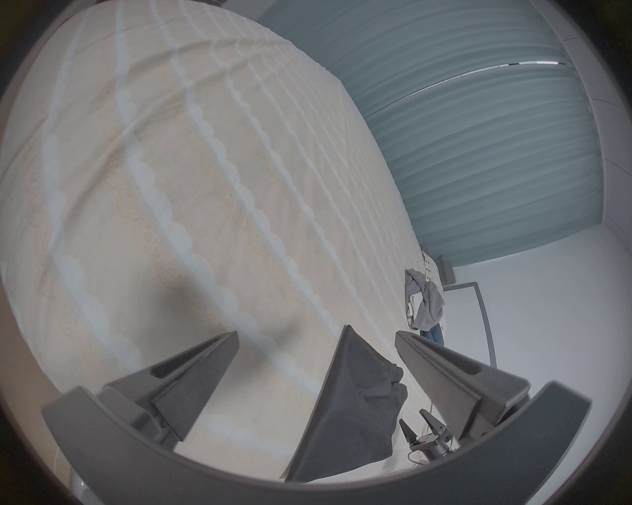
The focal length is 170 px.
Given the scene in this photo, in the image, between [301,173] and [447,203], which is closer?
[301,173]

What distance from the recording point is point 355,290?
28.1 centimetres

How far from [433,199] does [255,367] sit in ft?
5.586

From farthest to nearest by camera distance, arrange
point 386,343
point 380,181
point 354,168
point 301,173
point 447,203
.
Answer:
point 447,203, point 380,181, point 354,168, point 386,343, point 301,173

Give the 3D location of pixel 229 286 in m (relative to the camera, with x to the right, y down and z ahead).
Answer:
(-0.068, 0.027, 0.128)

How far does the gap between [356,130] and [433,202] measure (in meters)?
1.113

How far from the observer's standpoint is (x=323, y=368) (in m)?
0.182

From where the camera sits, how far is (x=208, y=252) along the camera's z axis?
0.121 metres

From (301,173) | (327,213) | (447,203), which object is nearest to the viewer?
(301,173)

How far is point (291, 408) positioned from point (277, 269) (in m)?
0.146

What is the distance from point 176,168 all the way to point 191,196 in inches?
1.12

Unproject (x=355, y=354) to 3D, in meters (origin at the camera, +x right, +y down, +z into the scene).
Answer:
(0.060, 0.148, 0.222)

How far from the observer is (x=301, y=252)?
0.663ft

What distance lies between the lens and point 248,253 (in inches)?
5.85

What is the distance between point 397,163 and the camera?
1.251m

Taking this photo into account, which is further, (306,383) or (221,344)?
(306,383)

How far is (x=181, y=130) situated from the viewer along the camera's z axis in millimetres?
111

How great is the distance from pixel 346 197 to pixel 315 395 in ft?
1.101

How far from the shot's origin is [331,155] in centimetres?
34.0

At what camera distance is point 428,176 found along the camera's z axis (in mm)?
1199

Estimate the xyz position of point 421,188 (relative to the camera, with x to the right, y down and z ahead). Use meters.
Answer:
(0.932, -0.563, 1.281)

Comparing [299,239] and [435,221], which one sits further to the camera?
[435,221]
